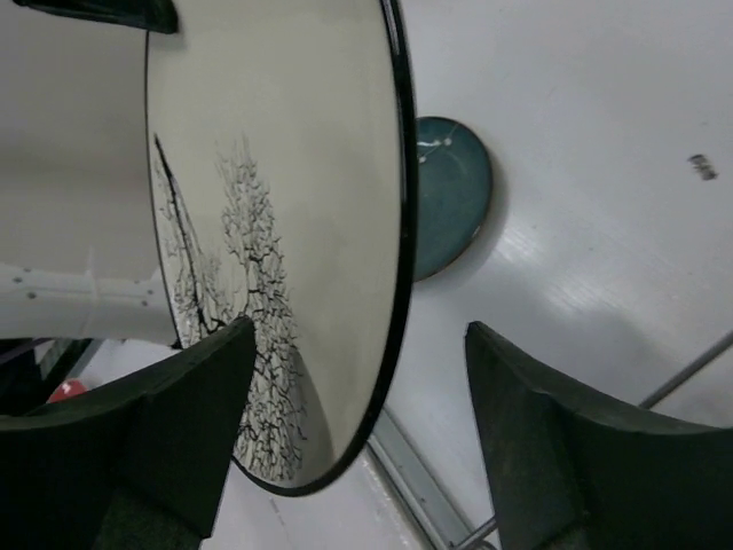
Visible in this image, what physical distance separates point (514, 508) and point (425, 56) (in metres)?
0.623

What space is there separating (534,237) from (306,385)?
0.381 m

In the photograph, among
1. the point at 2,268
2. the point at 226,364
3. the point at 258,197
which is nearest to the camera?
the point at 226,364

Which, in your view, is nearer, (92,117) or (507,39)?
(507,39)

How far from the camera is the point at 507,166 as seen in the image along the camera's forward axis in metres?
0.505

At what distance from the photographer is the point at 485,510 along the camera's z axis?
42.8cm

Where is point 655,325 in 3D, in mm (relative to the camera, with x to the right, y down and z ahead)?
(243, 47, 388)

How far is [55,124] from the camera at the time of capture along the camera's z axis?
0.599 m

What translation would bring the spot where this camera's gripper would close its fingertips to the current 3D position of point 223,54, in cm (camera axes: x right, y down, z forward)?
(-5.1, -10.1, 1.8)

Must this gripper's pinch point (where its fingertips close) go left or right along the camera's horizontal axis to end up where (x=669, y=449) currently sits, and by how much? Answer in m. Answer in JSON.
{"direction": "right", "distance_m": 0.036}

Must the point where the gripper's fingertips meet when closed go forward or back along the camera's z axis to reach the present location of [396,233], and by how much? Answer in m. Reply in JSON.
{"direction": "back", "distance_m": 0.049}

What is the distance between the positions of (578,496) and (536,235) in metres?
0.430

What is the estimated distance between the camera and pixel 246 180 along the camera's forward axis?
0.170 m

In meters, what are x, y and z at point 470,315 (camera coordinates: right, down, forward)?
(0.101, 0.047, 0.485)

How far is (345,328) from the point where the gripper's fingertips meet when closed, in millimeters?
26

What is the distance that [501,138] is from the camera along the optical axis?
0.518 meters

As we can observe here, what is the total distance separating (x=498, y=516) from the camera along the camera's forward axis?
0.356ft

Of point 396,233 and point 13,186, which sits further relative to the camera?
point 13,186

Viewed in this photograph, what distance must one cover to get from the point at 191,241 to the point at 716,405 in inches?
15.85

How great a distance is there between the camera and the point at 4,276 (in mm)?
398

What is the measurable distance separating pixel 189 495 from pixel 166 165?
7.18 inches

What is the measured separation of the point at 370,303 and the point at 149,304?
1.495 feet

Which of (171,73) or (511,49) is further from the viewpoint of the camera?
(511,49)

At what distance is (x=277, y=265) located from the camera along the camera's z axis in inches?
6.21

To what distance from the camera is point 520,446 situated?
0.302ft

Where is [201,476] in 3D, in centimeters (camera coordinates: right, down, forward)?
(-4.1, 4.8, 10.4)

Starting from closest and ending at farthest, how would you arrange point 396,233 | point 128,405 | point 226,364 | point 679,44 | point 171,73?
point 128,405, point 396,233, point 226,364, point 171,73, point 679,44
